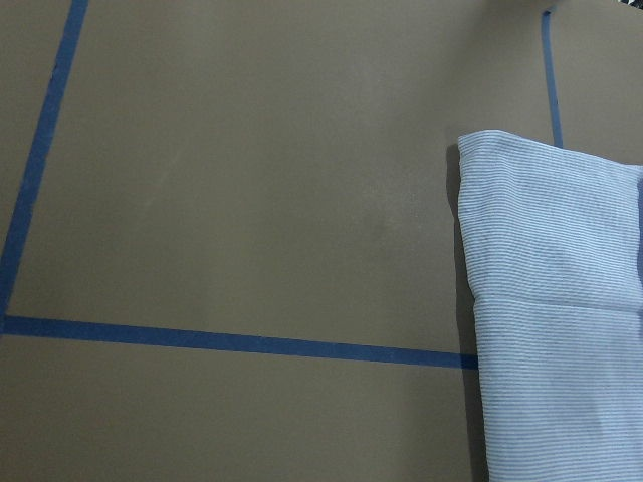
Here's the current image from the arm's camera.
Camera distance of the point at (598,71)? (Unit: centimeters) 45cm.
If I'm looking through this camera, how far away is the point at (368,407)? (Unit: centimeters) 29cm.
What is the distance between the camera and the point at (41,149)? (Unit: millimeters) 275mm.
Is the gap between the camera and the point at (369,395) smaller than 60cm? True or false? True.
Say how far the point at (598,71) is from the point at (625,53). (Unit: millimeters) 53mm.
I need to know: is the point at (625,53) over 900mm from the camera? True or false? False.
